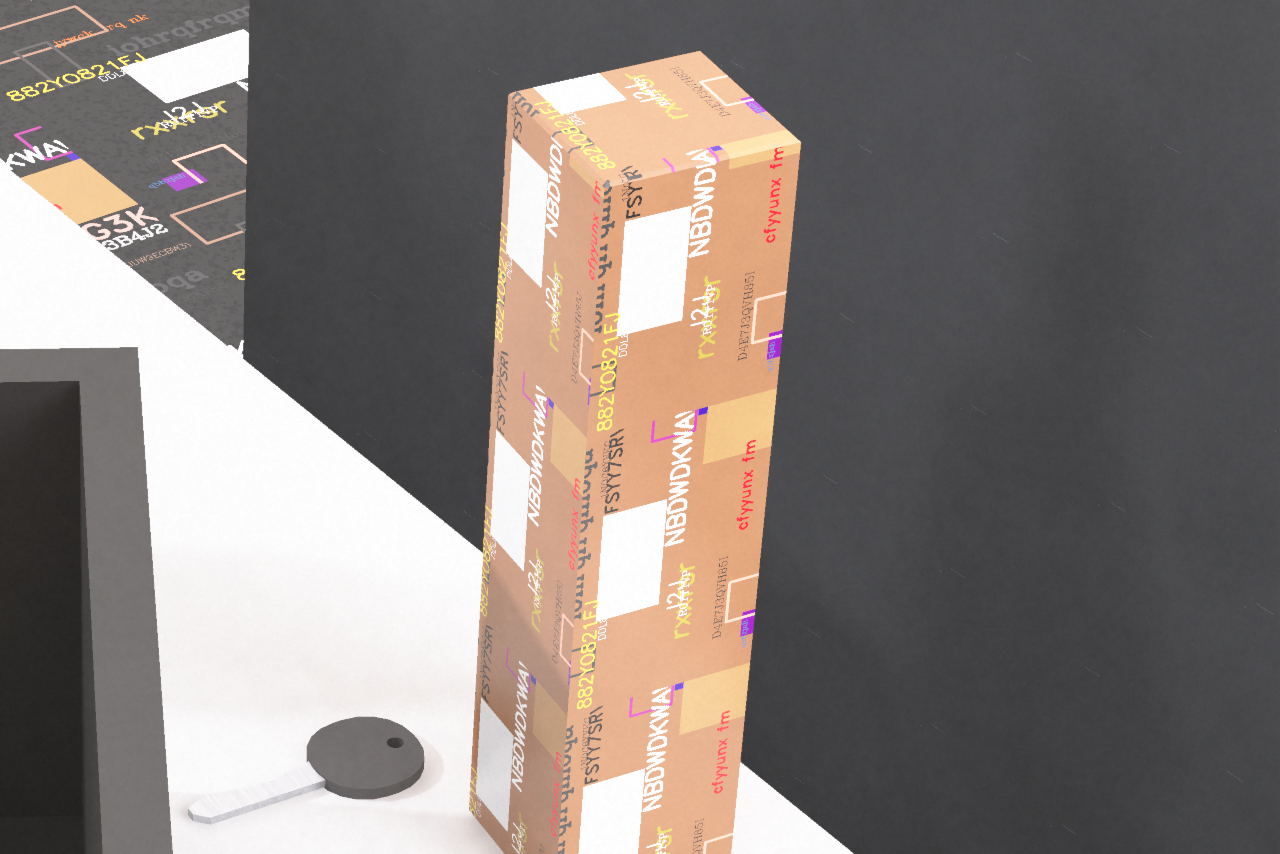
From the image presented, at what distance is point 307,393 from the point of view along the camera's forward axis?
177.8 centimetres

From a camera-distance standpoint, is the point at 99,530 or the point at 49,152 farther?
the point at 49,152

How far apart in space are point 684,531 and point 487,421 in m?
0.734

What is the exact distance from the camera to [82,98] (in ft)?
8.308

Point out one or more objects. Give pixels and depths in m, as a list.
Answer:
- key (332, 766): 1.024 m

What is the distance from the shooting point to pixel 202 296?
7.769ft

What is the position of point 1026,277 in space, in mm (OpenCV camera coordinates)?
(121, -47, 1398)

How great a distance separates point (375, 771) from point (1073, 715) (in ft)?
1.544

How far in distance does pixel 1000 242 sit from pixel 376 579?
372 mm

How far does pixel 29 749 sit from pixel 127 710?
0.151 m

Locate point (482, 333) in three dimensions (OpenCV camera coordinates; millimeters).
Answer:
(-59, -35, 1661)

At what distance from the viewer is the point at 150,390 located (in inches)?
45.37

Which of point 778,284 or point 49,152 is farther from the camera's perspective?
point 49,152

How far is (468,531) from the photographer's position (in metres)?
1.713

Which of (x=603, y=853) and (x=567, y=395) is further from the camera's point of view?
(x=603, y=853)

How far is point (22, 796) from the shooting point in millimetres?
998

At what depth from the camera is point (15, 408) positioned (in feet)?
3.085

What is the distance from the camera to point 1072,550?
4.666ft
